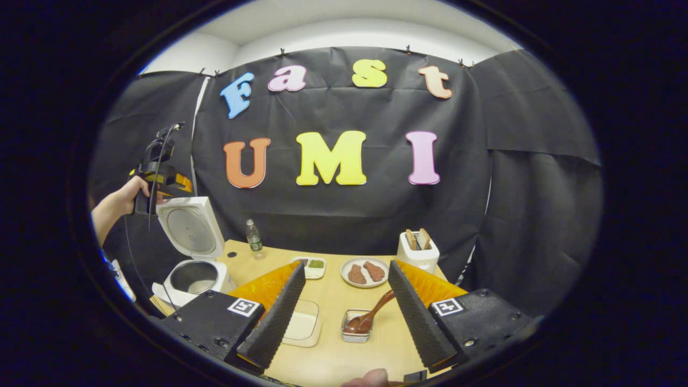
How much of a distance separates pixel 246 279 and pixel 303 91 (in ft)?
3.642

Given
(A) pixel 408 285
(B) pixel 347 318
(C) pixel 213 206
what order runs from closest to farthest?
(A) pixel 408 285, (B) pixel 347 318, (C) pixel 213 206

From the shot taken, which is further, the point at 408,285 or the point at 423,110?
the point at 423,110

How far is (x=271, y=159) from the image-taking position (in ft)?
2.781

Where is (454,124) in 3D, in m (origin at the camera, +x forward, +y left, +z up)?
(0.755, -0.621, 0.467)

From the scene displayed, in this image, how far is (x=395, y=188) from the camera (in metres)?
0.838

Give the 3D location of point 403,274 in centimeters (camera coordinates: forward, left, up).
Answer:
(11.1, -4.3, -6.5)

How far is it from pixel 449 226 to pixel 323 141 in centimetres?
86.6

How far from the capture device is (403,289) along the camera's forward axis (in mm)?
99

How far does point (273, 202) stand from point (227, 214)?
14.14 inches

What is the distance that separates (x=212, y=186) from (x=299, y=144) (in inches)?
25.32

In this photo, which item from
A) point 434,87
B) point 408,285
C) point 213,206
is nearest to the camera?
point 408,285

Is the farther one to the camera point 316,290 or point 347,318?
point 316,290

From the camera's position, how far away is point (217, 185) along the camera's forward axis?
0.851m

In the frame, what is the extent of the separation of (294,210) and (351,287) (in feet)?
1.749

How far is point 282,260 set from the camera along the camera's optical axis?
2.419ft

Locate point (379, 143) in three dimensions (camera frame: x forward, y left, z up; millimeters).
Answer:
(822, -174, 310)

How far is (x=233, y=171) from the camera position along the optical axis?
0.840 m

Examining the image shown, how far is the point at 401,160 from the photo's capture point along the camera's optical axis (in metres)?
0.818

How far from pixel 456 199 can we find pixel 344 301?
797mm

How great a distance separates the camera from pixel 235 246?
81.9 centimetres

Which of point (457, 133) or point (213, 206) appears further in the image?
point (213, 206)

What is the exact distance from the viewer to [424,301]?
0.074 metres
